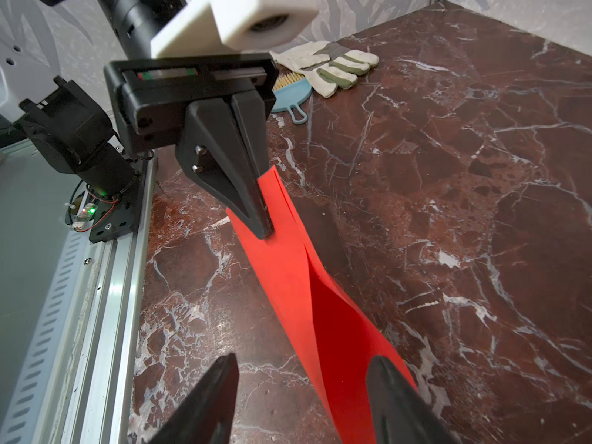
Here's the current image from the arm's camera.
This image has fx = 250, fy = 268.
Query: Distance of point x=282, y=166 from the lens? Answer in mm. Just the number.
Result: 380
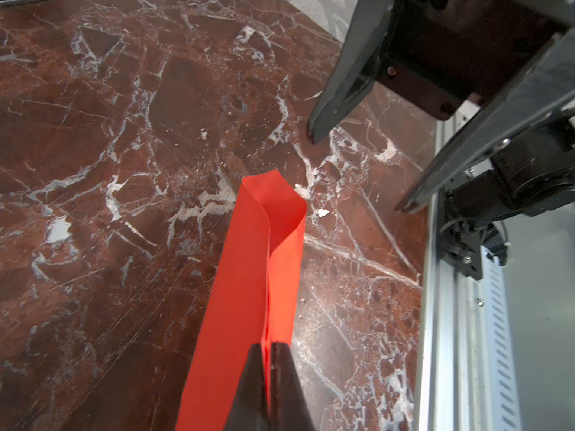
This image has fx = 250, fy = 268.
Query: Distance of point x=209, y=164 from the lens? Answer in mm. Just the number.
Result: 262
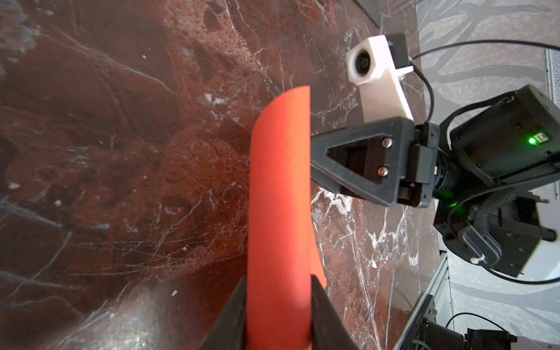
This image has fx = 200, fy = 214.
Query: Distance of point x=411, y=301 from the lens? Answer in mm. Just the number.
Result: 392
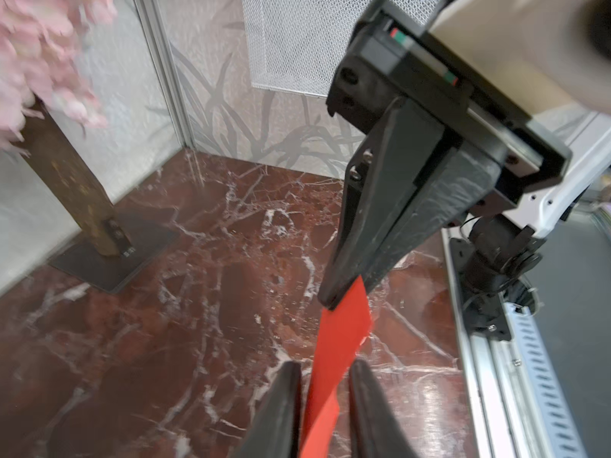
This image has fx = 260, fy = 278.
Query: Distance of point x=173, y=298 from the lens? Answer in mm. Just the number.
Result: 432
